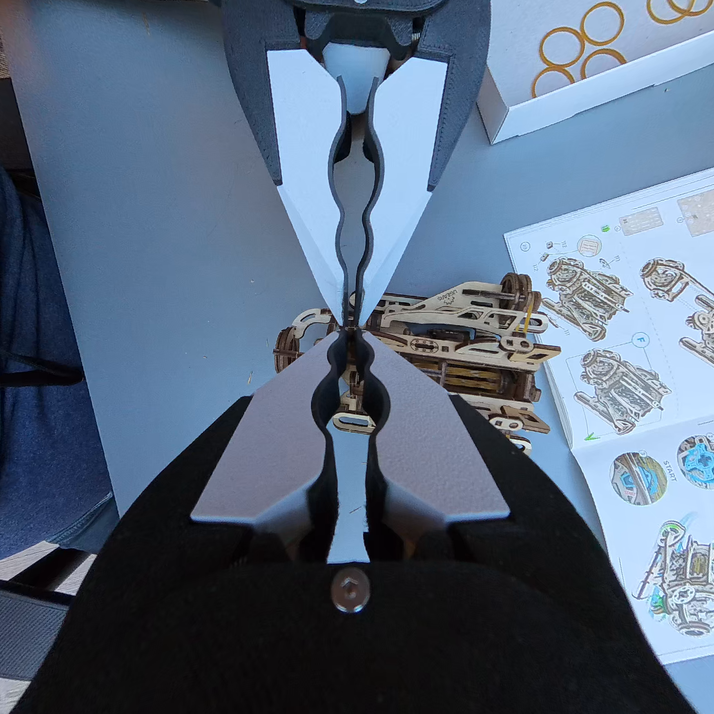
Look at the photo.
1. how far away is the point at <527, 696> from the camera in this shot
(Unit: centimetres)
The depth is 4.0 cm.
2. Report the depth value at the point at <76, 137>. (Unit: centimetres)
The camera is 25.6 cm from the point at <76, 137>.
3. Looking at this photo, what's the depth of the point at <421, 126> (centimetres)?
Looks like 12.3 cm.
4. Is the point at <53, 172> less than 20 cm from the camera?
no
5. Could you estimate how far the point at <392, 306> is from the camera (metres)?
Roughly 0.191 m.
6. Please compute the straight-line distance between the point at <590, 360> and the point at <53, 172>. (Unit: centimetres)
They're about 41.8 cm apart.
